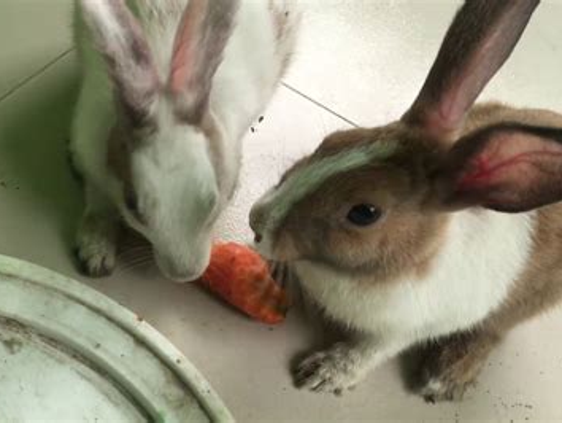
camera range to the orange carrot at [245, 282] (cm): 79.4
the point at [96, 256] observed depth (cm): 79.8
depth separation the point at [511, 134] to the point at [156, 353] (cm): 13.7
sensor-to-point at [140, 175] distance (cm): 69.1
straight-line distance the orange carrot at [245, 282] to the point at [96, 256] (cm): 8.6
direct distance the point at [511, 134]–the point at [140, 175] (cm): 18.3
